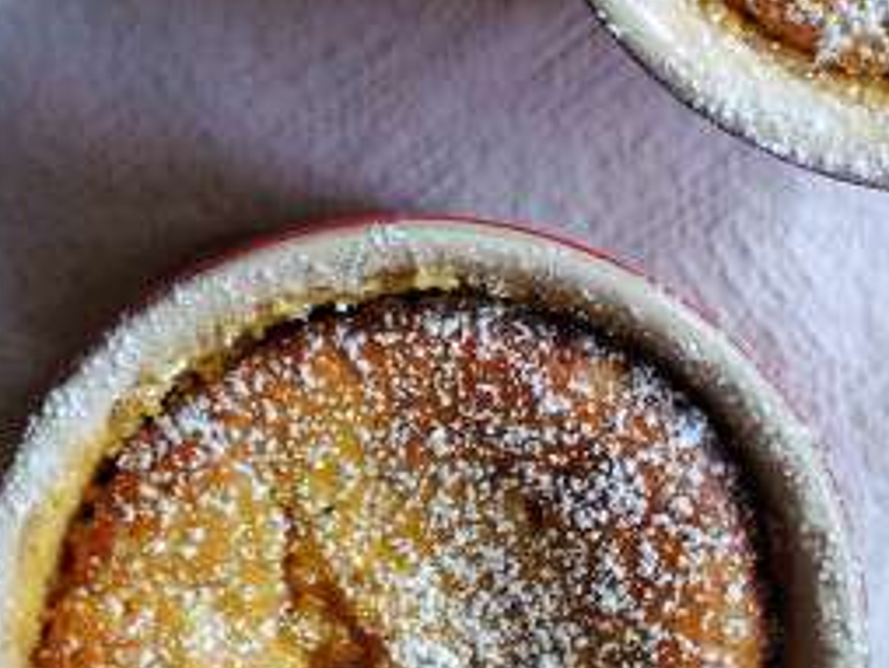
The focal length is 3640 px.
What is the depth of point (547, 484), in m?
0.353
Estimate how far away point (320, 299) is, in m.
0.356
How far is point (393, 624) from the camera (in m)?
0.354
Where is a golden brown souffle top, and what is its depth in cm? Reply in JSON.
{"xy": [425, 592], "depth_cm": 35.5}
